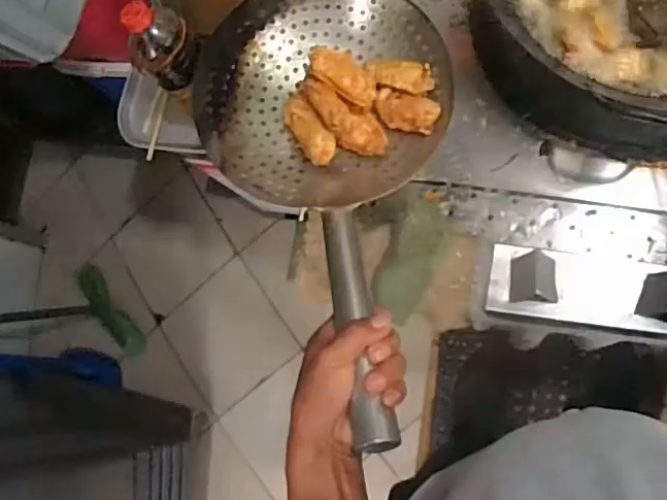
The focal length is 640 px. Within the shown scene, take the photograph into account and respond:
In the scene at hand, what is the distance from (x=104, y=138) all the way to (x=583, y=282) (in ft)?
4.665

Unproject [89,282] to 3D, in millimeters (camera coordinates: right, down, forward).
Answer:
(-681, 84, 1654)

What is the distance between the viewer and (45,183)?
1722mm

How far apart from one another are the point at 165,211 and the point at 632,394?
123.9cm

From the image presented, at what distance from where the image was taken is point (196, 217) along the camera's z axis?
1.606 metres

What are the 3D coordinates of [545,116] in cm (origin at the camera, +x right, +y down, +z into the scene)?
(26.0, -16.9, 74.9)

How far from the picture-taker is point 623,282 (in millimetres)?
669

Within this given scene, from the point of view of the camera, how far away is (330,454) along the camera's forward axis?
471 mm

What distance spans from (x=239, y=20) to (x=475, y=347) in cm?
99.4

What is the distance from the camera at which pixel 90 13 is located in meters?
1.125

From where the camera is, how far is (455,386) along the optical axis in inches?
54.73

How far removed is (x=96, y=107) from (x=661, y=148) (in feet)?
4.954

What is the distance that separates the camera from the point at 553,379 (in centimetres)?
132.4

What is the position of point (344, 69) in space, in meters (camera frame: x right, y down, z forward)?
(0.006, -0.178, 0.617)

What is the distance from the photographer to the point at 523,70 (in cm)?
75.7

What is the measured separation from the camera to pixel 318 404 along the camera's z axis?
0.475 meters
